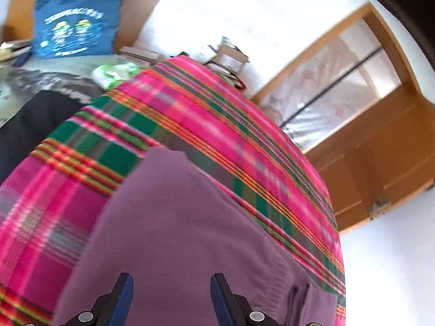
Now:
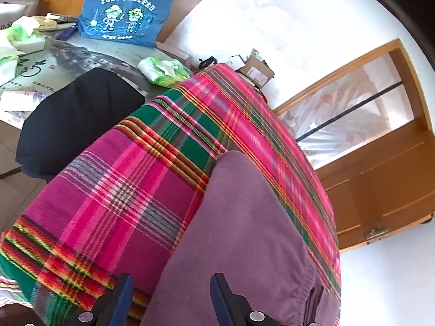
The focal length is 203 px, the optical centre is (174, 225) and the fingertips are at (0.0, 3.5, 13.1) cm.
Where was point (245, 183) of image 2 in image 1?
[167, 182]
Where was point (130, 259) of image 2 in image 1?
[36, 282]
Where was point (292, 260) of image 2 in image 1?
[247, 261]
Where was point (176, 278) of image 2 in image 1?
[77, 297]
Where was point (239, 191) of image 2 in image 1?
[157, 192]
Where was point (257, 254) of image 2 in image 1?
[189, 260]
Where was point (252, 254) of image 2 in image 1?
[182, 260]
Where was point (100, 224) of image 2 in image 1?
[11, 252]
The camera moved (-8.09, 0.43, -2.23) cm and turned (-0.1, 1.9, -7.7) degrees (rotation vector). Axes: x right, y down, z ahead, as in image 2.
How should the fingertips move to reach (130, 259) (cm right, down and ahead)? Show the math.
Match in image 1: (36, 282)
Lens distortion: too large to triangulate
Estimated depth ≈ 14.1 cm
Right of the camera = (x - centre x) · depth / focal length = (130 - 174) · 14.1 / 203 = -3.1 cm
Down from the camera = (y - centre y) · depth / focal length = (259 - 225) · 14.1 / 203 = 2.4 cm
From the fingertips = (right, down, depth) - fingertips = (-3.1, 2.4, 14.1) - (0.0, 3.5, 13.1) = (-3.1, -1.1, 1.0) cm
If I closed now, would that point be between the fingertips? maybe
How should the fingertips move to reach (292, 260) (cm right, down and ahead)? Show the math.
Match in image 1: (247, 261)
Lens distortion: too large to triangulate
Estimated depth ≈ 21.1 cm
Right of the camera ≈ 14.3 cm
Down from the camera ≈ 4.3 cm
From the fingertips = (right, down, depth) - fingertips = (14.3, 4.3, 21.1) - (0.0, 3.5, 13.1) = (14.3, 0.8, 8.0) cm
If I closed now, would that point be between the fingertips? no
